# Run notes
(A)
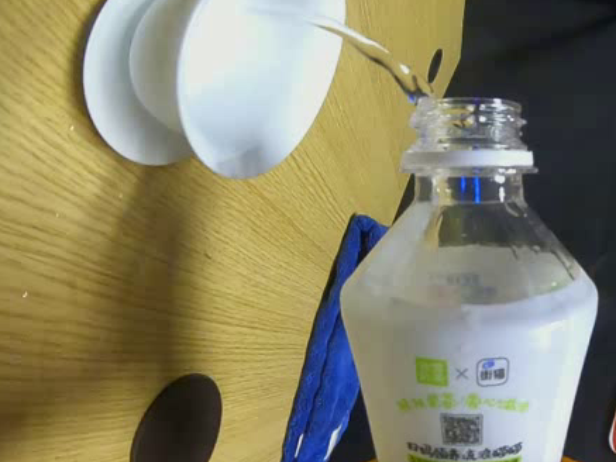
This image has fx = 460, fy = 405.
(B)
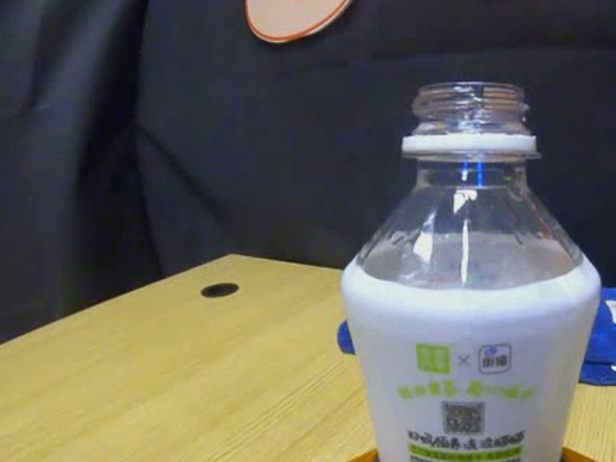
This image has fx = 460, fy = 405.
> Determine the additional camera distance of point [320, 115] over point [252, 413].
About 28.0 cm
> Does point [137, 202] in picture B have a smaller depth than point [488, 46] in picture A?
No
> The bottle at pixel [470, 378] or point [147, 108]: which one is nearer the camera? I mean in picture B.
The bottle at pixel [470, 378]
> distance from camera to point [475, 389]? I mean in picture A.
About 8.0 cm
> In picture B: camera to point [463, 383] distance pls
About 7.7 cm
